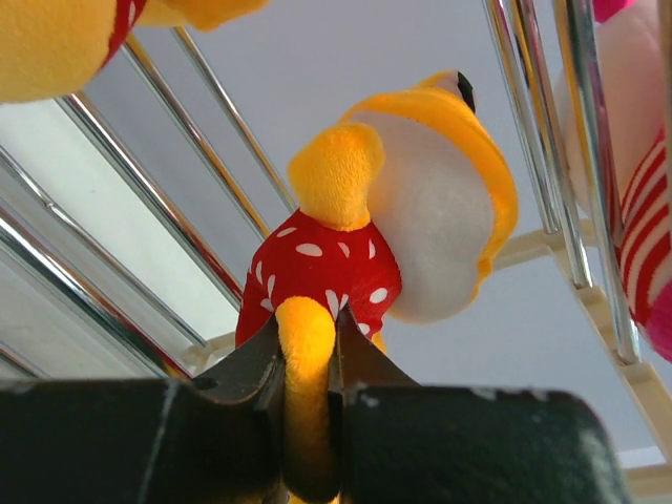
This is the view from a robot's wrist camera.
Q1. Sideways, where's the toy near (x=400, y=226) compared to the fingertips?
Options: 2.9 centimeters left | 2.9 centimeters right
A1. 2.9 centimeters right

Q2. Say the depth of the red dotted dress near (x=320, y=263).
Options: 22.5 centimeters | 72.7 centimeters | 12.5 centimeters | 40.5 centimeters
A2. 12.5 centimeters

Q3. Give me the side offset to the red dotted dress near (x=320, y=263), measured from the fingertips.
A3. 0.1 centimeters right

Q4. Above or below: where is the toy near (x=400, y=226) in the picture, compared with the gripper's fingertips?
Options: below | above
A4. above

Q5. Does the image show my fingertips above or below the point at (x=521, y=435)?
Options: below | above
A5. above

